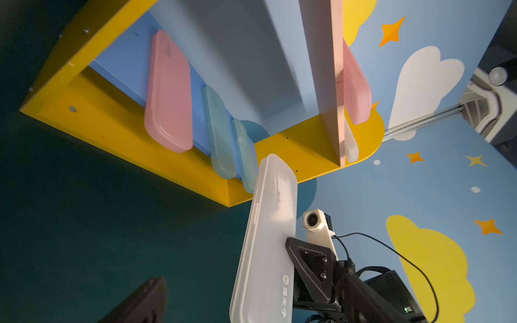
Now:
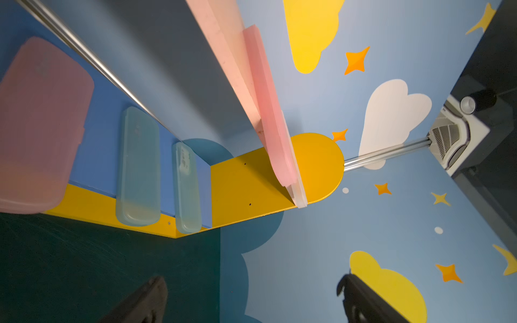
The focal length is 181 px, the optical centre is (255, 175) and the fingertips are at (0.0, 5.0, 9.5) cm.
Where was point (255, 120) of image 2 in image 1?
[338, 70]
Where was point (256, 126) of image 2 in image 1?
[338, 76]
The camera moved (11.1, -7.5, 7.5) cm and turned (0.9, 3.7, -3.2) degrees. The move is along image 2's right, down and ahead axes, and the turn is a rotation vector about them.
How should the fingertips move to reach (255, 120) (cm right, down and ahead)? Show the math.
Match in image 1: (338, 70)
Lens distortion: small
Without the rotation = (338, 70) rotated by (-0.9, -3.7, 3.2) degrees = (329, 81)
Shift in x = 329 − 255 = 74 px
Pixels from centre = 329 − 255 = 74 px
Depth = (focal length × move right − pixels from centre × move ahead) / shift = (181 × 11.1 − 74 × 7.5) / 74 = (2009.1 − 555) / 74 = 1454.1 / 74 = 19.6 cm
Right of the camera ≈ 0.0 cm
Down from the camera ≈ -5.6 cm
From the fingertips = (right, down, depth) − fingertips = (0.0, -5.6, 19.6) − (0.0, 5.0, 9.5) = (0.0, -10.6, 10.1) cm
Between the fingers? no
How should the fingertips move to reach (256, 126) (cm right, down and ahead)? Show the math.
Match in image 1: (338, 76)
Lens distortion: small
Without the rotation = (338, 76) rotated by (-0.9, -3.7, 3.2) degrees = (329, 87)
Shift in x = 329 − 256 = 73 px
Pixels from centre = 329 − 255 = 74 px
Depth = (focal length × move right − pixels from centre × move ahead) / shift = (181 × 11.1 − 74 × 7.5) / 73 = (2009.1 − 555) / 73 = 1454.1 / 73 = 19.9 cm
Right of the camera ≈ 0.2 cm
Down from the camera ≈ -5.1 cm
From the fingertips = (right, down, depth) − fingertips = (0.2, -5.1, 19.9) − (0.0, 5.0, 9.5) = (0.2, -10.1, 10.4) cm
Between the fingers? no
